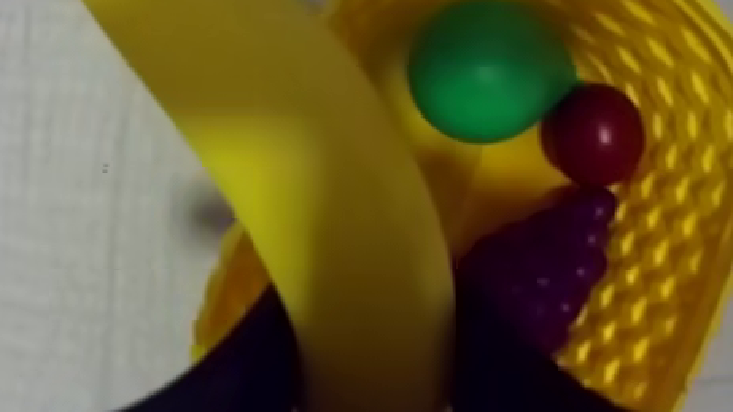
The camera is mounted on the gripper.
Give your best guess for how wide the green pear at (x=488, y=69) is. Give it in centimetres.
6.6 centimetres
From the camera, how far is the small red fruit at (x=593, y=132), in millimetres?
260 millimetres
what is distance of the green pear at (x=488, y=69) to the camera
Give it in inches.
9.4 inches
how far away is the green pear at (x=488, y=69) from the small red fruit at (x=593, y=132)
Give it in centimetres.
5.9 centimetres
